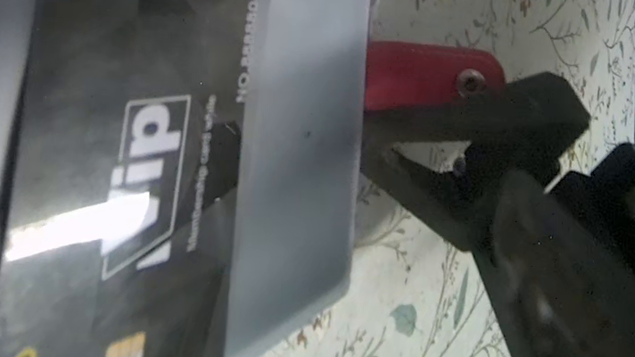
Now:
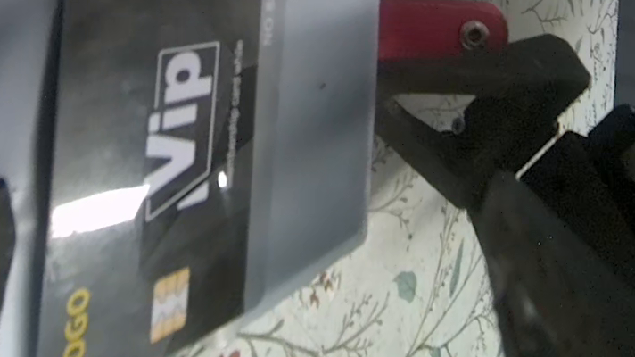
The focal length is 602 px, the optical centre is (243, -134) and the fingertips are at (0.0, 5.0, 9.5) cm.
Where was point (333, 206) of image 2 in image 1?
[315, 256]
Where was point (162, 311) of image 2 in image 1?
out of view
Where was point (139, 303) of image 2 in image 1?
out of view
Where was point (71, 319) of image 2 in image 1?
out of view
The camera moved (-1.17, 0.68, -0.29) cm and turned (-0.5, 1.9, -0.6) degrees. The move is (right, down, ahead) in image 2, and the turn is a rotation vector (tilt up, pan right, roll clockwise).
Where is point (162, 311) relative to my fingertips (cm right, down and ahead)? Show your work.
Match in image 1: out of view, so can't triangulate
Depth ≈ 11.1 cm
Right of the camera ≈ -1.5 cm
Down from the camera ≈ 7.7 cm
Offset = (right, down, depth) - fingertips = (-1.5, 7.7, 11.1) - (0.0, 5.0, 9.5) = (-1.5, 2.7, 1.6) cm
Would the fingertips close on that exact spot? no
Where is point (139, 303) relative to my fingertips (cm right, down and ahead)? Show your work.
Match in image 1: out of view, so can't triangulate
Depth ≈ 10.7 cm
Right of the camera ≈ -1.9 cm
Down from the camera ≈ 7.3 cm
Offset = (right, down, depth) - fingertips = (-1.9, 7.3, 10.7) - (0.0, 5.0, 9.5) = (-1.9, 2.3, 1.2) cm
Would the fingertips close on that exact spot? no
